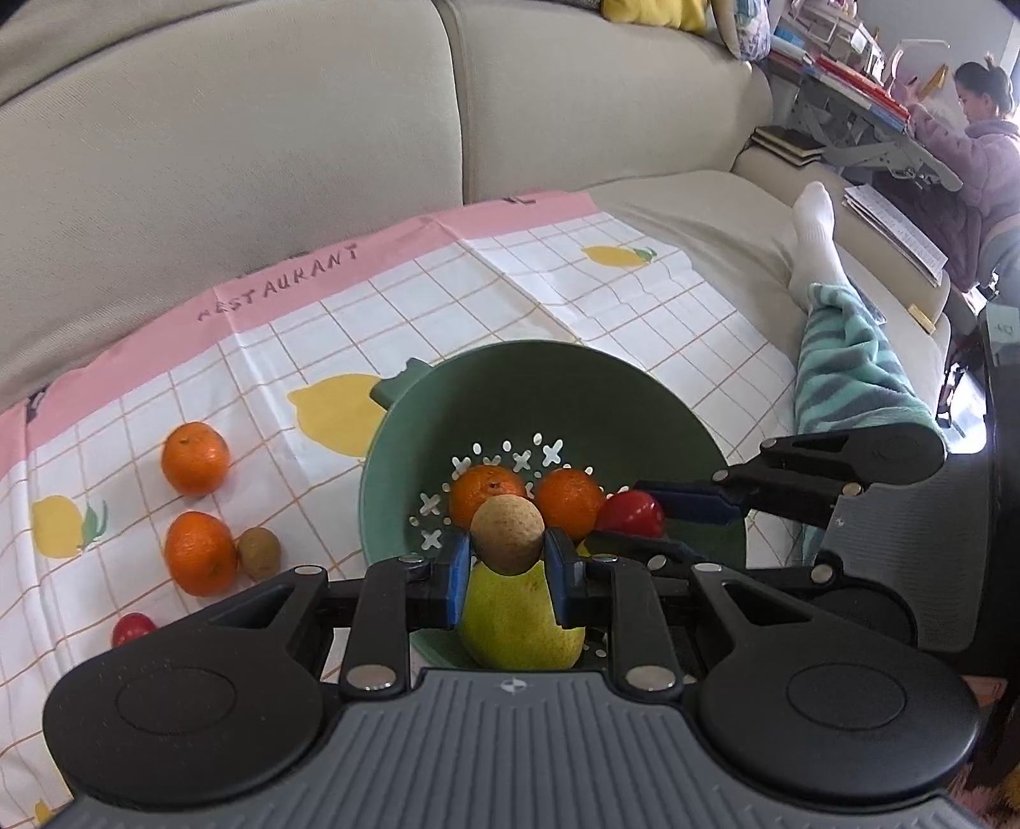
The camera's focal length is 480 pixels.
> Report the depth value at the kiwi @ (259, 552). Measure in cm.
22.8
> Of the pear @ (520, 622) and the green colander @ (574, 383), which has the smaller depth?
pear
> Guess how far the tan round fruit @ (509, 534) is from the lens. Measure in cm.
14.0
> How much is the width of the tan round fruit @ (509, 534), in cm?
2.3
> Find the distance between the cloth @ (542, 281) and the camera. Measure in cm.
43.4
